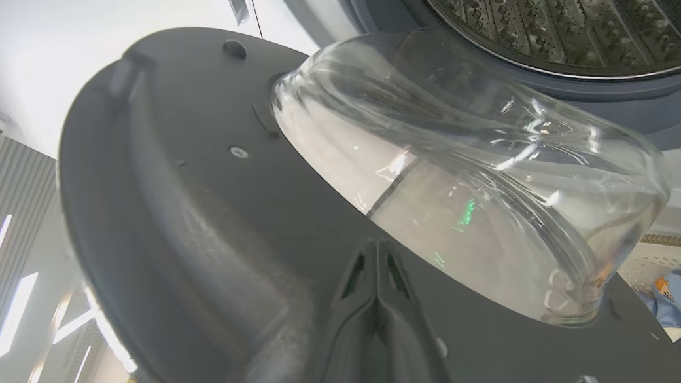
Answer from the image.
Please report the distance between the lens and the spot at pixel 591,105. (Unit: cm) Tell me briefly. The spot at pixel 591,105 sits 30.6 centimetres from the camera.
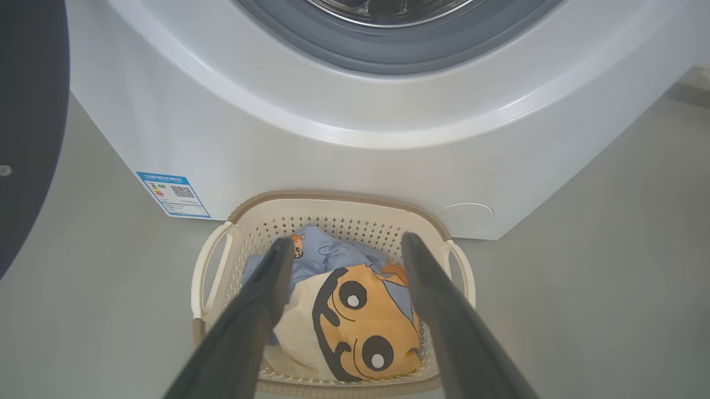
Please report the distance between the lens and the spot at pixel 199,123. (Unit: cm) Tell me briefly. The spot at pixel 199,123 sits 28.6 centimetres from the camera.
